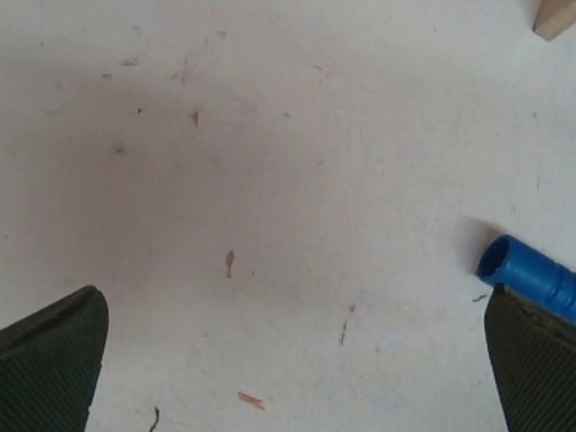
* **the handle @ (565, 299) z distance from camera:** 27 cm
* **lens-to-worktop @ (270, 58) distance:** 27 cm
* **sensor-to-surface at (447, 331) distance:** 27 cm
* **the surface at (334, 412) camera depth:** 25 cm
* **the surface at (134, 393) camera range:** 23 cm
